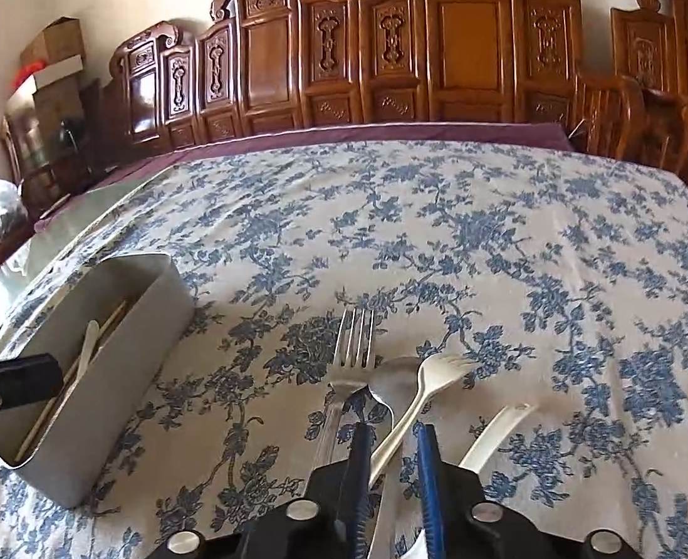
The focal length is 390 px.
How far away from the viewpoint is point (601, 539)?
0.163 ft

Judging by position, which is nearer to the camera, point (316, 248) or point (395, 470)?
point (395, 470)

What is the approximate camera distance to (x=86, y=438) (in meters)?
0.192

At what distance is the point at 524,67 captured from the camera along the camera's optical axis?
966mm

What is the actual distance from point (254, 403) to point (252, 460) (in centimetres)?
4.0

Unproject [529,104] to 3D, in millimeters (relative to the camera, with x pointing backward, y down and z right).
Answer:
(-1007, -563, 539)

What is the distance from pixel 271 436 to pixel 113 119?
208.8 cm

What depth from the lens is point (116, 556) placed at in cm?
15.0

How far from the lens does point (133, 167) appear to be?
1.524 m

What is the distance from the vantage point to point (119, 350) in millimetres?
229

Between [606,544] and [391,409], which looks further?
[391,409]

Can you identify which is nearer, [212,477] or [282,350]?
[212,477]

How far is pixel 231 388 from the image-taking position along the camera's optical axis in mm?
242

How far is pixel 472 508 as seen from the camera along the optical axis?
68 mm

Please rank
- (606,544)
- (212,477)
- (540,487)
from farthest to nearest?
1. (212,477)
2. (540,487)
3. (606,544)

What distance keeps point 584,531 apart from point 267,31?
157.2 cm

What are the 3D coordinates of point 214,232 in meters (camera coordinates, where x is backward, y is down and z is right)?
(-0.439, -0.058, -0.153)

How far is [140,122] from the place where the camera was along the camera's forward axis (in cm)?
158.7

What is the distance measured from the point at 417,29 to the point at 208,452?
1274 mm

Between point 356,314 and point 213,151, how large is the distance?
123.4cm

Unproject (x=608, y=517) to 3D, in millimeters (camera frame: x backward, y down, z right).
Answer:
(-126, 110, 126)

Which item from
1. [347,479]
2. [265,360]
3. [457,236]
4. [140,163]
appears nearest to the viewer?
[347,479]

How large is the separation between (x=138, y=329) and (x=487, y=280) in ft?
0.863
